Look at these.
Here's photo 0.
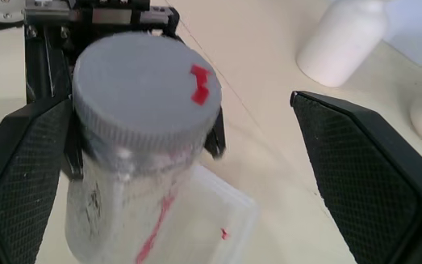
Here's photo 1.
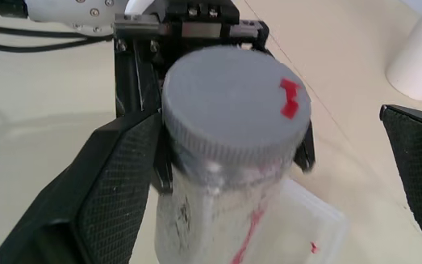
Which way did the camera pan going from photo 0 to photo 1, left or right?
left
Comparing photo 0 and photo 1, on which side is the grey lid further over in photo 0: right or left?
left
